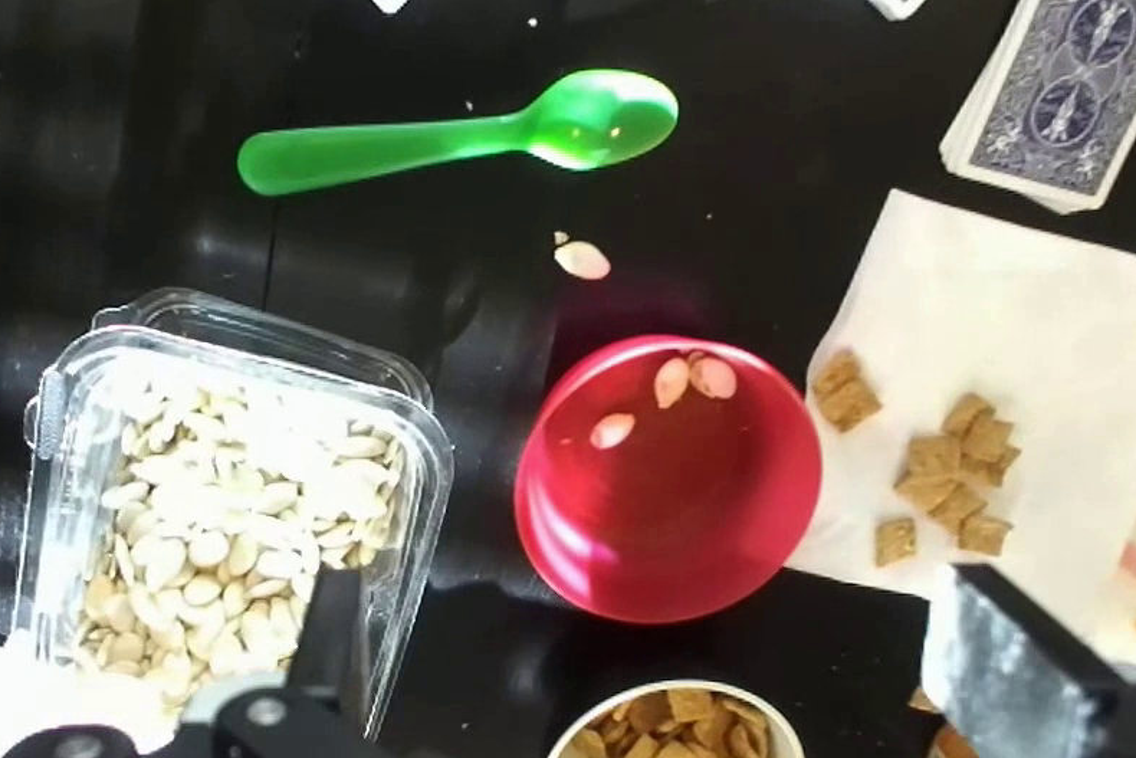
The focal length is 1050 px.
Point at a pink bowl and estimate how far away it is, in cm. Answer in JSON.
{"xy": [657, 518], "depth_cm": 46.3}
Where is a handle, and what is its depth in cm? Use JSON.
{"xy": [299, 158], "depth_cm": 39.1}
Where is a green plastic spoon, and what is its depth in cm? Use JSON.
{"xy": [600, 120], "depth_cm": 39.0}
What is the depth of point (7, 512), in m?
0.454
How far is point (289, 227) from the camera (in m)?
0.403
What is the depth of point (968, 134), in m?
0.395
